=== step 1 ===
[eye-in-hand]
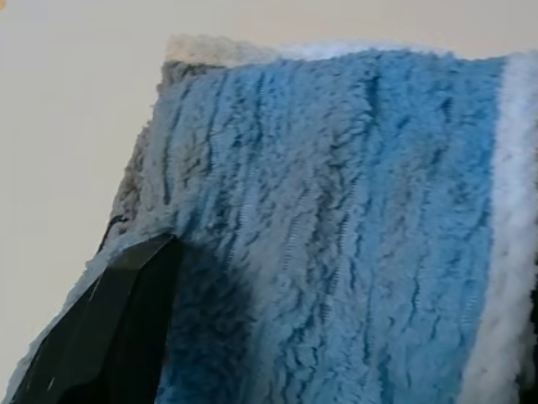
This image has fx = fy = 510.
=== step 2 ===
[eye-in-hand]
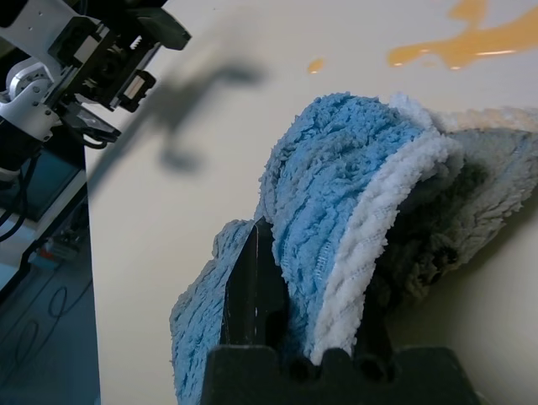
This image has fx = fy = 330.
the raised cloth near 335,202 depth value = 8.7 cm.
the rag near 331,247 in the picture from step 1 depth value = 10.4 cm.
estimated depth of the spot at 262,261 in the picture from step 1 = 10.9 cm.
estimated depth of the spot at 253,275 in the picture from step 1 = 10.9 cm.
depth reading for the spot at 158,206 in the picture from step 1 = 12.1 cm.
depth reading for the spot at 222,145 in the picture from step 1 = 12.0 cm.
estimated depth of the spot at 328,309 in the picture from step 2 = 7.5 cm.
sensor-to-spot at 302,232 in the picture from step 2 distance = 8.8 cm.
